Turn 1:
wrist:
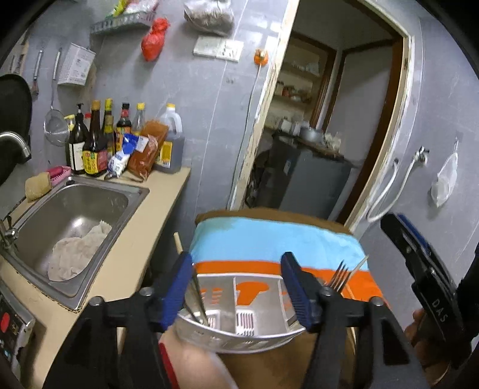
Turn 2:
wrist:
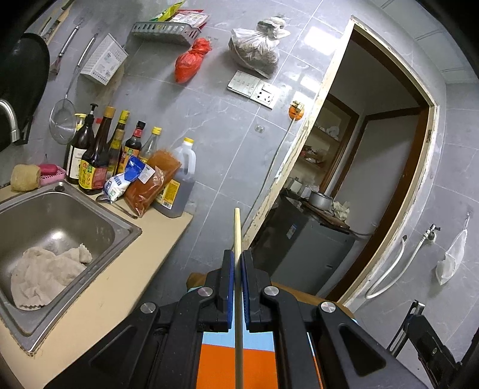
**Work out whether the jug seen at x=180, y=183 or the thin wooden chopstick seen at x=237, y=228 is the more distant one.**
The jug

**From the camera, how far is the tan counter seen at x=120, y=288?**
25.8 cm

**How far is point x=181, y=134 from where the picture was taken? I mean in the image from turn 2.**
58.7 cm

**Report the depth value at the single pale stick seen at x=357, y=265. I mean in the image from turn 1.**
42.0 cm

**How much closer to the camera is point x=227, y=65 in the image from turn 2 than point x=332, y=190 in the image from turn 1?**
75.8 cm

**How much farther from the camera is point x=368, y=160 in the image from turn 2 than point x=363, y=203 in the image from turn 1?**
46.0 cm

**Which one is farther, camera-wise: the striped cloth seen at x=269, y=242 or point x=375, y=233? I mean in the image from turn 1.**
Point x=375, y=233

